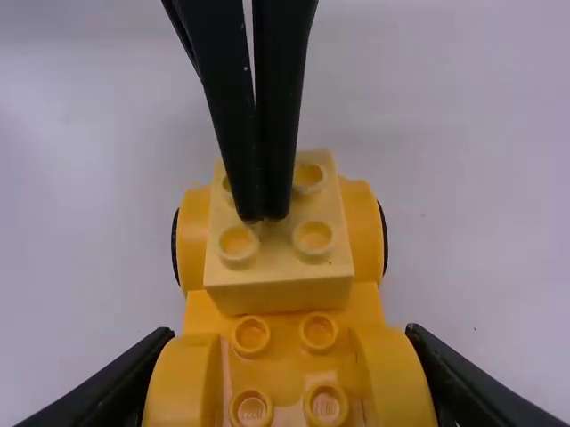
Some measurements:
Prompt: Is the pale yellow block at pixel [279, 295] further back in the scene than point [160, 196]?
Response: No

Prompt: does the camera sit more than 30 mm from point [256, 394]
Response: Yes

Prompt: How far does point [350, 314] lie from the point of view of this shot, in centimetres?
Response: 9 cm from the camera.

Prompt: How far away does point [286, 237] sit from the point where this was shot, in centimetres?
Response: That's 8 cm.

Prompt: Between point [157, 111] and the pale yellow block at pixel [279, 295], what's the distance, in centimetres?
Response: Looks like 14 cm.

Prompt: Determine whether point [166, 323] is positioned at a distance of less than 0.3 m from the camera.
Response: Yes

